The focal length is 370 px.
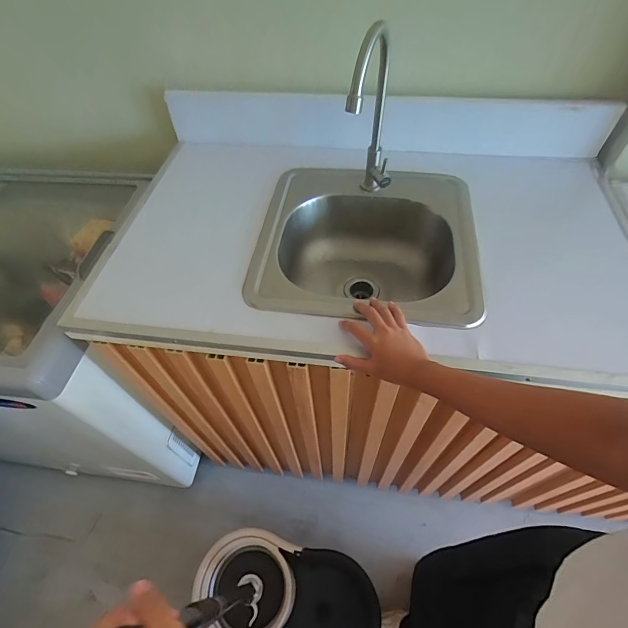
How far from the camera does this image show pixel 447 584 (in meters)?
0.53

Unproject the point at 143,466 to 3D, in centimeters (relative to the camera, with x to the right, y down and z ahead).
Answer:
(-48.1, 43.0, 102.8)

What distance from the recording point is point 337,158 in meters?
0.85

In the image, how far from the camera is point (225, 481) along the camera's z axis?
124.5cm

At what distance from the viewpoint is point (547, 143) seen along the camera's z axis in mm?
760

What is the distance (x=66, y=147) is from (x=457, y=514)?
1626 millimetres

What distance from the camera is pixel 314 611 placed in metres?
1.02

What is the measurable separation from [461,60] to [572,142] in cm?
42.0

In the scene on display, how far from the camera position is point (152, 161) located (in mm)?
1070

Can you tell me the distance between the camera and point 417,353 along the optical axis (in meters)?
0.48

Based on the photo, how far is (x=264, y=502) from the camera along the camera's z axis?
3.927ft

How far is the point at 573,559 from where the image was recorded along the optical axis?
29.6 centimetres

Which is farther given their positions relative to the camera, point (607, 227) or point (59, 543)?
point (59, 543)

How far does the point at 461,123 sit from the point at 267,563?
1143 mm

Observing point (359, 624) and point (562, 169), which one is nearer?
point (562, 169)

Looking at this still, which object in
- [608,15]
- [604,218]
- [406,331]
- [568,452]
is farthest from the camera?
[604,218]

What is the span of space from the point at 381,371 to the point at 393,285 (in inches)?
13.19

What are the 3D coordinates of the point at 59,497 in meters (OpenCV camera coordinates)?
(-0.852, 0.612, 1.221)

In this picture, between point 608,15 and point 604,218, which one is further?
point 604,218

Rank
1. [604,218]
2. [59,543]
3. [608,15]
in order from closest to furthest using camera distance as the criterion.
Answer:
[608,15] → [604,218] → [59,543]

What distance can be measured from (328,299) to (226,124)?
532 millimetres

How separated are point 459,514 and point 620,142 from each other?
43.60 inches

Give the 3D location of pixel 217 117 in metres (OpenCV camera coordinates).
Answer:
(-0.216, -0.438, 0.814)
